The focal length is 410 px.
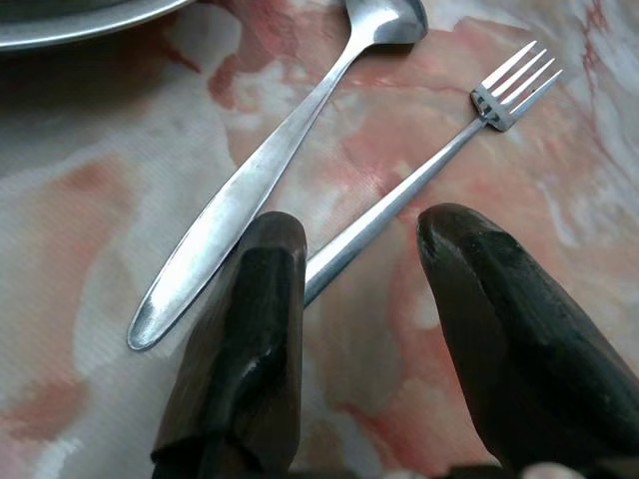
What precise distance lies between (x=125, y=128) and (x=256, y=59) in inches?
2.06

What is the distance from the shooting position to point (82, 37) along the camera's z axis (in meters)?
0.08

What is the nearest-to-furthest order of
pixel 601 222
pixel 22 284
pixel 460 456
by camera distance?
pixel 22 284
pixel 460 456
pixel 601 222

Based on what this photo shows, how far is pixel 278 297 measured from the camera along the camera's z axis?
7.3cm

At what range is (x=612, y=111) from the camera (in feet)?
0.77

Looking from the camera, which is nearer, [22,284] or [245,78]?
[22,284]

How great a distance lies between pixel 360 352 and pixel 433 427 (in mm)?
29

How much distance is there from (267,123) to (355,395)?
0.09 m

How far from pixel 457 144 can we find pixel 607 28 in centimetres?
21.8

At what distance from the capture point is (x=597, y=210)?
0.19 m

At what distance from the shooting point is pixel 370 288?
0.12m

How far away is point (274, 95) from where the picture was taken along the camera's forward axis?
0.14 metres

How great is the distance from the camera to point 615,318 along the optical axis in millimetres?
160

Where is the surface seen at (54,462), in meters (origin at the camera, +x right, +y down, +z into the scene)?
(-0.052, 0.044, 0.079)

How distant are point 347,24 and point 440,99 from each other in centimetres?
4.9

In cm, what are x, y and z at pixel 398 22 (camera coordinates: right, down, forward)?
(3.3, -9.0, 16.8)

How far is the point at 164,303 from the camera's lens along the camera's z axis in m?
0.10

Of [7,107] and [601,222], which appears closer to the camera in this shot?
[7,107]

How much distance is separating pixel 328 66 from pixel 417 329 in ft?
0.33

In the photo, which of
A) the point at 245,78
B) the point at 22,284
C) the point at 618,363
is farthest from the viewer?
the point at 245,78

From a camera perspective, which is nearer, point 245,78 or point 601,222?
point 245,78

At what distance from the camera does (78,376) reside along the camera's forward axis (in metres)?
0.09

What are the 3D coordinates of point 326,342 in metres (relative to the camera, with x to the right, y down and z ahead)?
(0.002, 0.029, 0.109)
